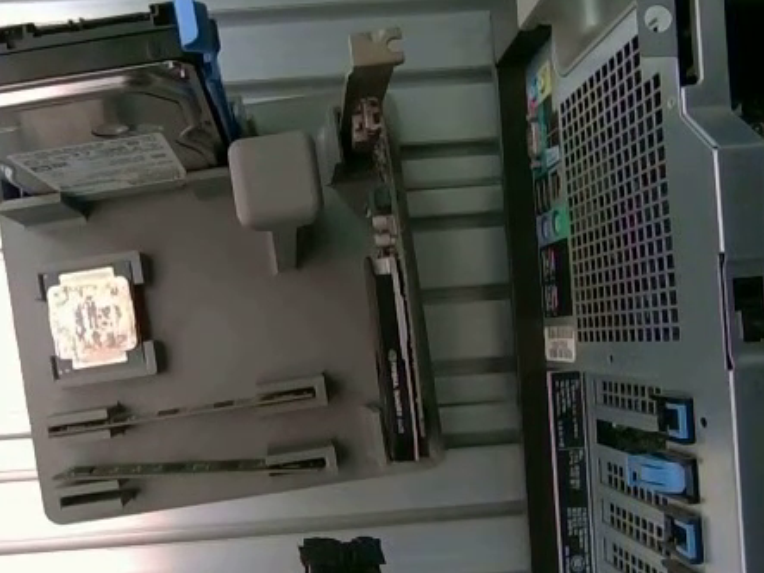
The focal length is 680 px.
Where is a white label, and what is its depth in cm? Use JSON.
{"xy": [131, 161], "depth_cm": 29.6}
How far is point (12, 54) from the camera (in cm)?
21.3
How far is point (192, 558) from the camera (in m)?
0.373
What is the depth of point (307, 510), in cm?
37.3
